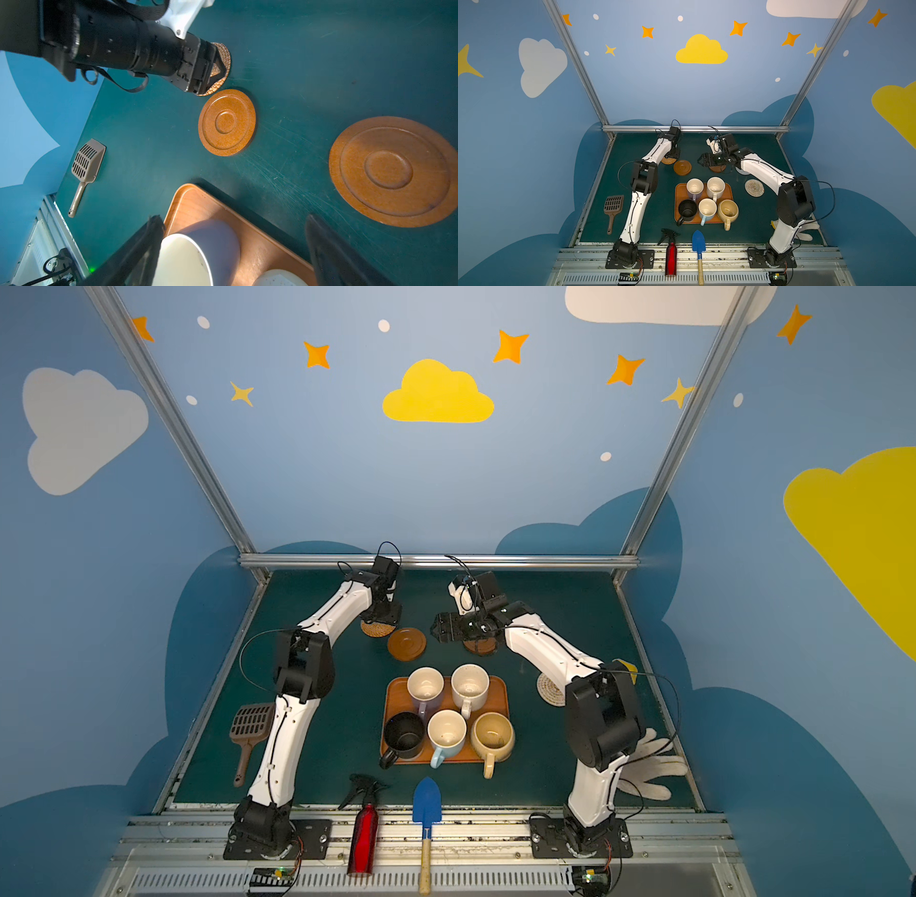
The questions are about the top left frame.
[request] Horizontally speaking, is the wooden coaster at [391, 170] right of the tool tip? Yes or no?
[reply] Yes.
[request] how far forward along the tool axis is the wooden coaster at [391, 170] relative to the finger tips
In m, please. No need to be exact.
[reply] 0.08 meters.
